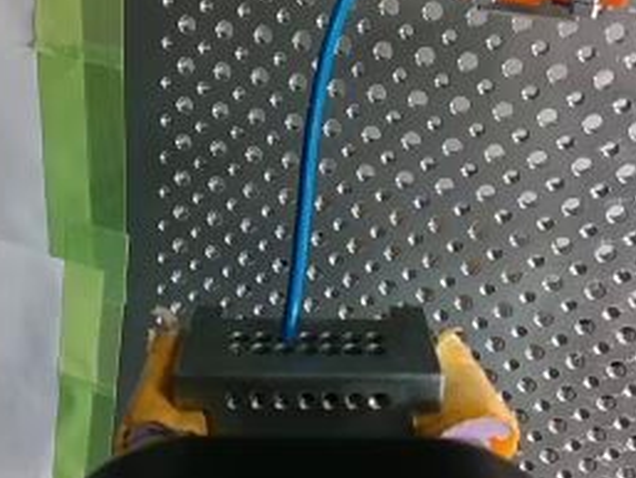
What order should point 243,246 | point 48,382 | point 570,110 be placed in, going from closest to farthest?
point 570,110, point 243,246, point 48,382

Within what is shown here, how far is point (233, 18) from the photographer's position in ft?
1.213

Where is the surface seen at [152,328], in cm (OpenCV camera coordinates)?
(-10.0, 5.4, 44.5)

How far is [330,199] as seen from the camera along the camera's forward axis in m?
0.390

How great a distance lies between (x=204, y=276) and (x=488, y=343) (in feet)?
0.530

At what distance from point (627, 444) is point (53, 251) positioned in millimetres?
341

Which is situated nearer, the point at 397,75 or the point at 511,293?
the point at 397,75

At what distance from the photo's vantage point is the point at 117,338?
0.454 metres

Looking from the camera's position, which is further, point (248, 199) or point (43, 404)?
point (43, 404)

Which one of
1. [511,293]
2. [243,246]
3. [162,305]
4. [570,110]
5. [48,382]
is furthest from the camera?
[48,382]

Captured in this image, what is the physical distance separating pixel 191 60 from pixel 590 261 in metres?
0.223

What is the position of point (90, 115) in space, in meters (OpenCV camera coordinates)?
(-0.124, -0.068, 0.406)

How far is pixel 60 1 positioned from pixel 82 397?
24.3 cm

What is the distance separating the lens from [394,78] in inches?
14.22

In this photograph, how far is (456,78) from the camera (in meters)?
0.354

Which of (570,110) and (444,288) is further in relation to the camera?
(444,288)

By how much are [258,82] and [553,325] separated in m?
0.194

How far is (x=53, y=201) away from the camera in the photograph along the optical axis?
431mm

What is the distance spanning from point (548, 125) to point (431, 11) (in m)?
0.075

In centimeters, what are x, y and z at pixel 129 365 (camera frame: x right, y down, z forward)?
(-11.7, 7.9, 45.9)

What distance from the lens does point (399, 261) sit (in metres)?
0.393

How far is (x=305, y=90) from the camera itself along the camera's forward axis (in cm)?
37.3

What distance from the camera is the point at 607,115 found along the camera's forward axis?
1.131 ft
